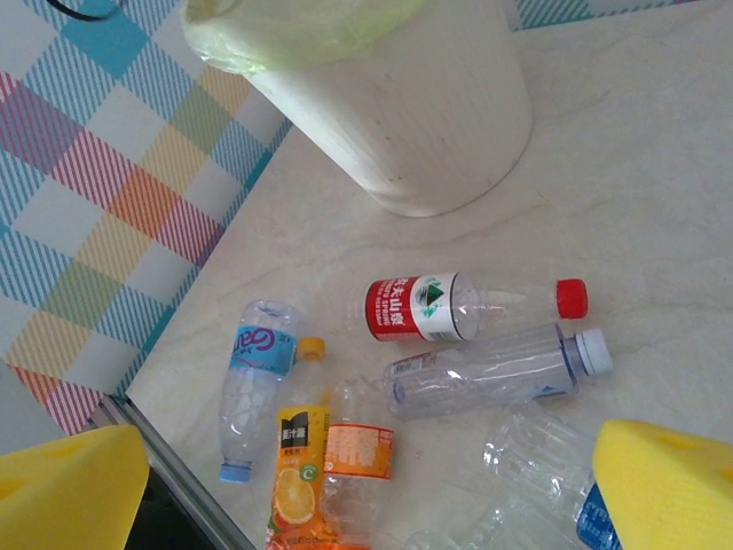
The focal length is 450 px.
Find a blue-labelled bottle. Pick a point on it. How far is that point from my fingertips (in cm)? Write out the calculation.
Where the fingertips would meet: pixel (368, 446), depth ≈ 9.3 cm
Blue-labelled bottle: pixel (270, 331), depth ≈ 50.0 cm
Forward = object depth − fingertip depth = 50.0 − 9.3 = 40.7 cm
Right of the fingertips ≈ -10.2 cm
Down from the fingertips ≈ 2.6 cm
Distance = √(forward² + right² + down²) = √(40.7² + (-10.2)² + 2.6²) = 42.0 cm
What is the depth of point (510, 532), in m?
0.335
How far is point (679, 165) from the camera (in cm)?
39.4
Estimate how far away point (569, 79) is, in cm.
51.1
